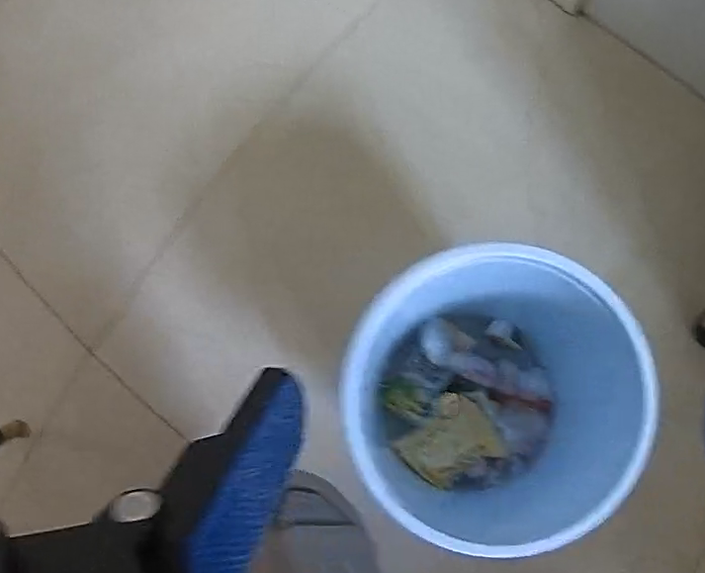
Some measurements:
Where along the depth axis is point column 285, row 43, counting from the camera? The z-distance from the camera to point column 285, row 43 is 32.2 inches.
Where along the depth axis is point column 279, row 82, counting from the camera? The z-distance from the camera to point column 279, row 82 is 31.8 inches.
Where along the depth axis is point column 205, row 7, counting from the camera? The z-distance from the camera to point column 205, row 7 is 32.9 inches.
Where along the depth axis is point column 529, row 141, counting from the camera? The z-distance from the camera to point column 529, row 141 is 30.6 inches.
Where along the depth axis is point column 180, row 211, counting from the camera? The z-distance from the camera to point column 180, row 211 is 30.7 inches.
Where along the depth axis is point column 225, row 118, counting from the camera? The z-distance from the camera to point column 225, row 118 is 31.5 inches.
